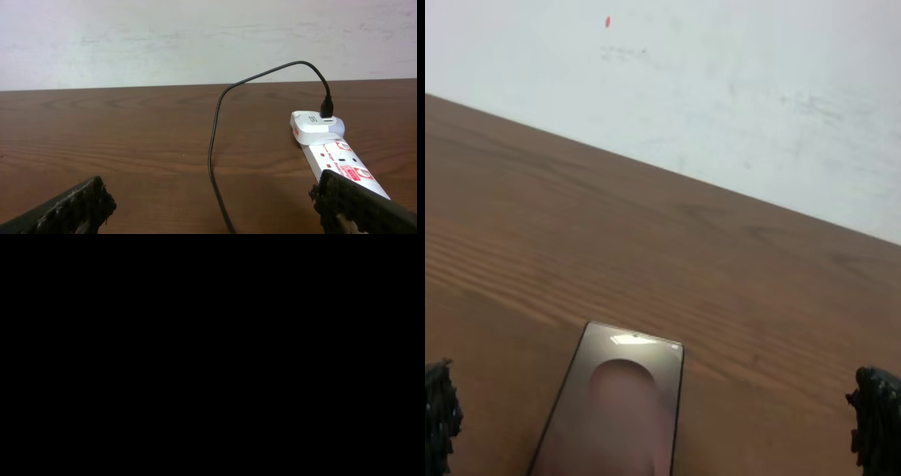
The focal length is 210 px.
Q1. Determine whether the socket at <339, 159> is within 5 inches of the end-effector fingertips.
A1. No

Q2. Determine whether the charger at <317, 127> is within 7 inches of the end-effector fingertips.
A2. No

